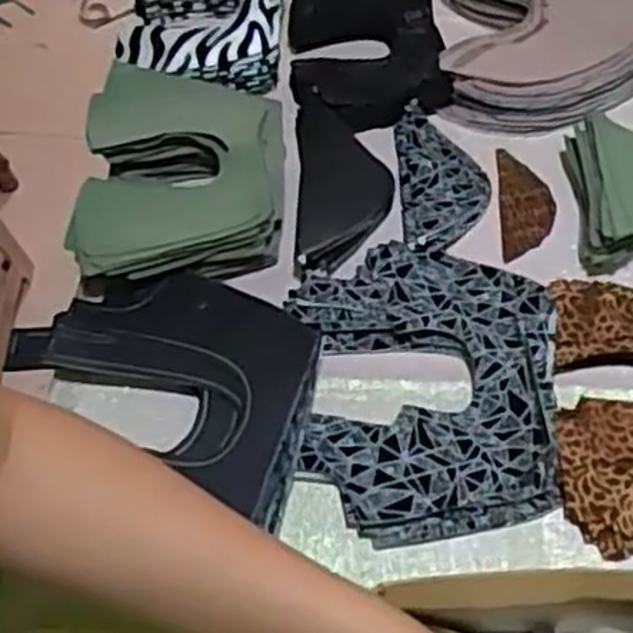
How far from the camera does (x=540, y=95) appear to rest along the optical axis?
2.407 feet

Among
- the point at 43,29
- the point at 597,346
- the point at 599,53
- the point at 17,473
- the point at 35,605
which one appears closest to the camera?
the point at 17,473

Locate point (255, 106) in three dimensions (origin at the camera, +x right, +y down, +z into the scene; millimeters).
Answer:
(-48, -164, 715)

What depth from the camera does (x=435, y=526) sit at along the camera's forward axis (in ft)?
1.918

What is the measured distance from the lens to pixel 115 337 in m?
0.634

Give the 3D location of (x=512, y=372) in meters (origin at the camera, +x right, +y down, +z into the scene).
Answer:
(0.130, 0.036, 0.616)

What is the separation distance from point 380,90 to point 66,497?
0.474 metres

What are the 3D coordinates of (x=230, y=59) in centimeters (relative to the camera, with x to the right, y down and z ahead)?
(-7.0, -21.1, 74.8)

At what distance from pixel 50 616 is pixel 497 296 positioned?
0.345 metres

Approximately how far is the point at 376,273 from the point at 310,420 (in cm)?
12.1

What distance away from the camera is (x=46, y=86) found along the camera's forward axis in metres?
1.741

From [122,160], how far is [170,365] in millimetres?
179

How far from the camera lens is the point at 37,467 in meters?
0.392

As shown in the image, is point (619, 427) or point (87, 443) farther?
point (619, 427)

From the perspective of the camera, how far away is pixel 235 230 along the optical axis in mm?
653

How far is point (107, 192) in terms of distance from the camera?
663 millimetres

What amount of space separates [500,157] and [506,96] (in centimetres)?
5.1

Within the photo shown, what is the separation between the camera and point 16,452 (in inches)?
15.33

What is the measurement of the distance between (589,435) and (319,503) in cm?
17.9

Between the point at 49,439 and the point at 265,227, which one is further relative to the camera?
the point at 265,227

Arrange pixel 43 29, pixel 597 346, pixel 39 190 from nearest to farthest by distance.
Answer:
pixel 597 346 < pixel 39 190 < pixel 43 29

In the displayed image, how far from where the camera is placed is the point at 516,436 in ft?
1.941

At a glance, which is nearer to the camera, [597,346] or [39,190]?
[597,346]
